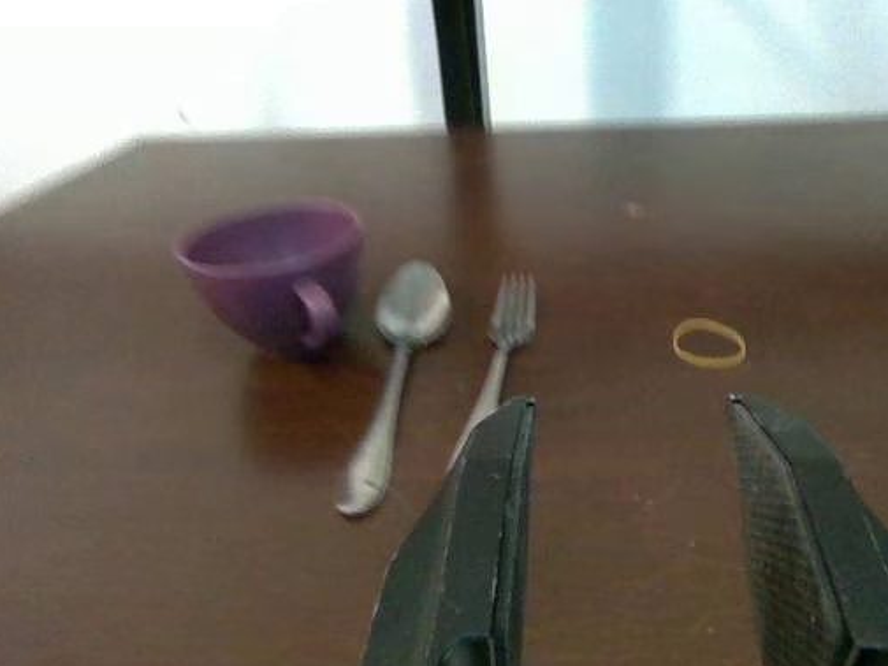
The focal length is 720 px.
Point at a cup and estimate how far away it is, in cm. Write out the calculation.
Location: (275, 273)
Opposite edges: (192, 281), (357, 281)
Apparent size = 357 - 192 = 165 px
Real size ≈ 7.9 cm
Distance = focal length * real size / apparent size = 720 * 7.9 / 165 = 34.5 cm
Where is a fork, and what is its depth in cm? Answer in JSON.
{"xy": [512, 317], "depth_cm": 40.6}
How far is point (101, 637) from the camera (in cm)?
24.9
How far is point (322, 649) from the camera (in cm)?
24.1
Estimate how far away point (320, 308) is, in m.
0.347
